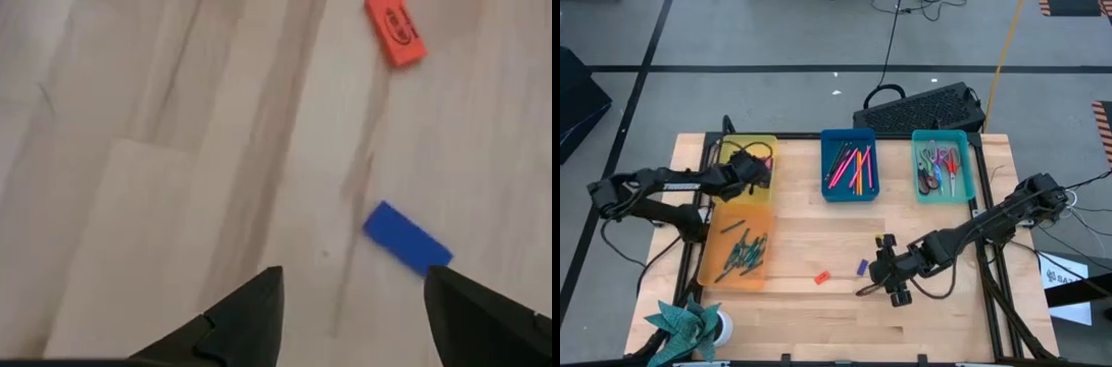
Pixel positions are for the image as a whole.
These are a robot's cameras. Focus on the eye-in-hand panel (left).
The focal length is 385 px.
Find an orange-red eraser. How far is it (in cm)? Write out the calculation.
Location: (394, 28)
Edge pixels: (379, 37), (412, 21)
Span in the image = sqrt((412 - 379)**2 + (37 - 21)**2) = 37 px
Actual span ~ 2.2 cm
Depth = focal length * actual span / span in the image = 385 * 2.2 / 37 = 22.9 cm
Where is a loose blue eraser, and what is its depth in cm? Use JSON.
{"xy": [406, 237], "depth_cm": 20.3}
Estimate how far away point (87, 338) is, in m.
0.190
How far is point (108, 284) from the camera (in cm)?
19.4
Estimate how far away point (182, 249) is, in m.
0.199
